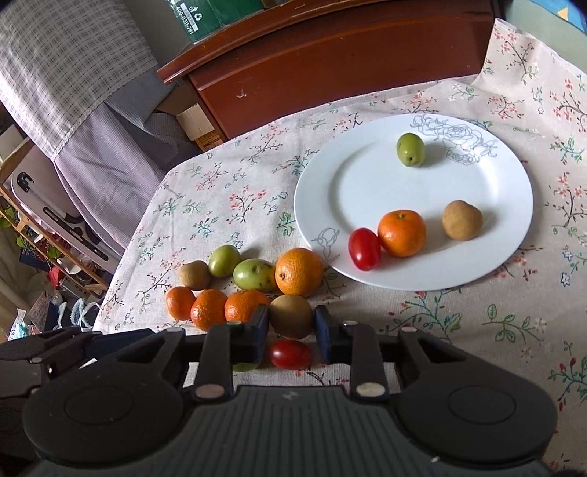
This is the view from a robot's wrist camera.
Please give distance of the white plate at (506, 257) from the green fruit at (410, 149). Approximately 118 mm.
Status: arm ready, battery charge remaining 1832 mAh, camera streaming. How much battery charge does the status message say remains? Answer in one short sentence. The battery has 1832 mAh of charge remaining.
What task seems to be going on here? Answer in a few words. Moving small fruits onto a plate
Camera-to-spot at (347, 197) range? Its depth is about 227 mm.
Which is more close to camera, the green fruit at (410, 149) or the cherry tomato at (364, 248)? Closer: the cherry tomato
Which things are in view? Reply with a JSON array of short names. ["white plate", "small orange fruits", "small green fruits", "small brown fruits", "small red fruits", "floral tablecloth", "reddish-brown wooden object", "checked cloth", "black gripper"]
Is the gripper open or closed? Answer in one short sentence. The gripper is partly open, with its fingers on either side of a small brown fruit.
